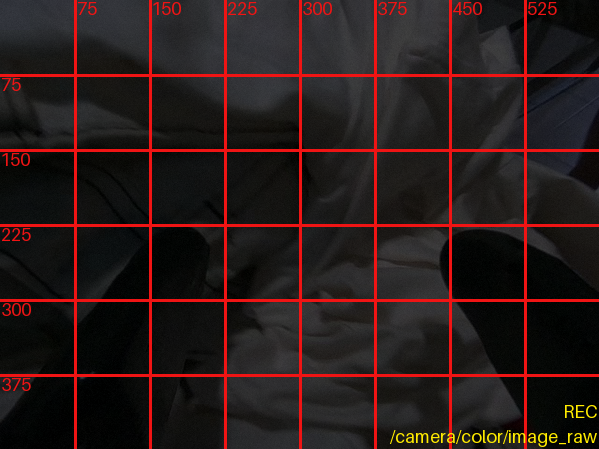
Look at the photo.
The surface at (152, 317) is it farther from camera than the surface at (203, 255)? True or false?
False.

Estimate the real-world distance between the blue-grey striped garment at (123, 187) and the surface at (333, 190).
Approximately 6.5 cm.

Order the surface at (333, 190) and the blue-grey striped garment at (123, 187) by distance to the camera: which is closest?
The blue-grey striped garment at (123, 187).

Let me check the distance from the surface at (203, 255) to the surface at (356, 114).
Approximately 6.2 cm.

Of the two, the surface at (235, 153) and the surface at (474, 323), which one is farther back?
The surface at (235, 153).

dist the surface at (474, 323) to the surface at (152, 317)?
Approximately 7.7 cm.

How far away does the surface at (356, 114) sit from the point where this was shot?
Approximately 11.6 cm.

